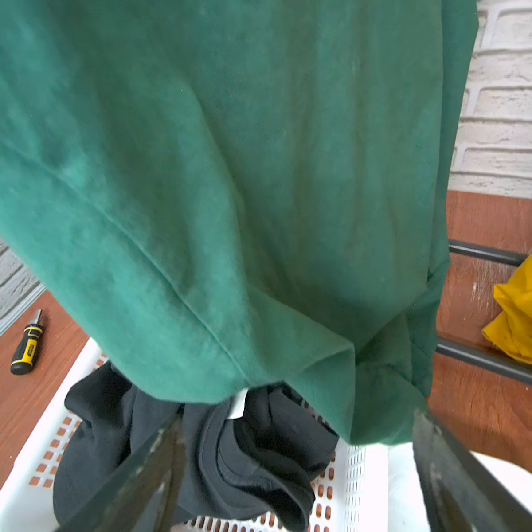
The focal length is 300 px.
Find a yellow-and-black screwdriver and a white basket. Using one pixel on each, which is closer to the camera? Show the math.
Yellow-and-black screwdriver: at (25, 353), depth ≈ 49.1 cm
White basket: at (30, 494), depth ≈ 29.1 cm
Depths: 29.1 < 49.1
Answer: white basket
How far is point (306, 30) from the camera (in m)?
0.143
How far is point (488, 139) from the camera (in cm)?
49.7
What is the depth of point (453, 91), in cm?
21.7
